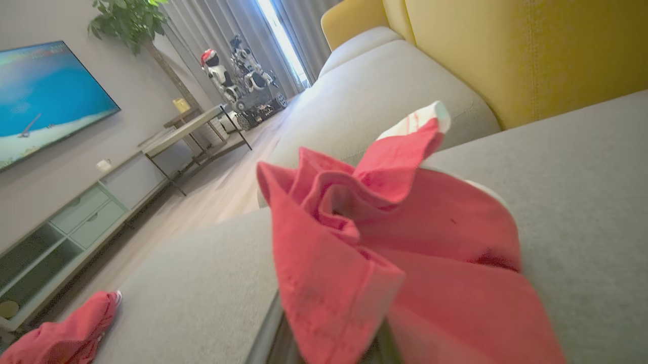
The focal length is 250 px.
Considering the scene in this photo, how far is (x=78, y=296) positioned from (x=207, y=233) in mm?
1920

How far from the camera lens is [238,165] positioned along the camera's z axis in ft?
7.033

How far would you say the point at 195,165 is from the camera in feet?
9.735

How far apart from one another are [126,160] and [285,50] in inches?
93.69

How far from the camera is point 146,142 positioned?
2.498 metres

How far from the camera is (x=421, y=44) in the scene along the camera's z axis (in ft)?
3.318

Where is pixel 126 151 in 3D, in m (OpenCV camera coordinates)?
(-1.964, -0.505, 2.423)

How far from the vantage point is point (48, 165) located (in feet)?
6.008

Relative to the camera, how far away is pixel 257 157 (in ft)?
6.848

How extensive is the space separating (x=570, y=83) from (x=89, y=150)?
302.7cm

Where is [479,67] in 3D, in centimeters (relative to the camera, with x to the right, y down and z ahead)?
(30.9, -26.8, 48.6)

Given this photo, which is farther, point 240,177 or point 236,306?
point 240,177

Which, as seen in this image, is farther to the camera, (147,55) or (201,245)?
(147,55)

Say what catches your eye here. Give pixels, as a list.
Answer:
- bunched red garment [405, 238]

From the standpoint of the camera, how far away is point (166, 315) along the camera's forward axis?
1.013 ft

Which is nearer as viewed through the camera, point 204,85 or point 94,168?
point 94,168

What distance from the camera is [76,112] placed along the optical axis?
2.037 meters

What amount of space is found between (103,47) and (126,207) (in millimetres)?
1856
